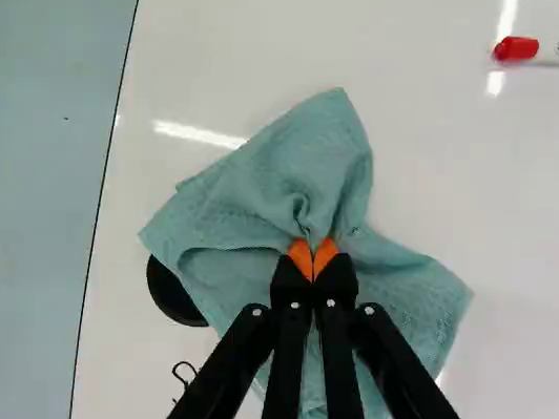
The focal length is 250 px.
1. What depth does the camera see the spot at <332, 281> at?
13.8 centimeters
2. Roughly how far is the spot at <123, 360> from the spot at <389, 211> in the actual scene?
26.5 centimeters
3. How far is the spot at <360, 160> located from the spot at <394, 226>?
6.3 centimeters
4. The spot at <202, 143> — depth?
22.5 centimeters
5. Looking at this photo, what's the depth of the spot at <123, 360>?
23.9 centimeters
6. Taking depth into account, what's the distance between the spot at <298, 140> and the spot at <202, 143>?
8.7 centimeters
7. Guess how far the spot at <394, 226> is from the lens.
20.4 centimeters
8. Is distance camera to the spot at <360, 160> smaller than 30 centimeters? Yes or no?
yes
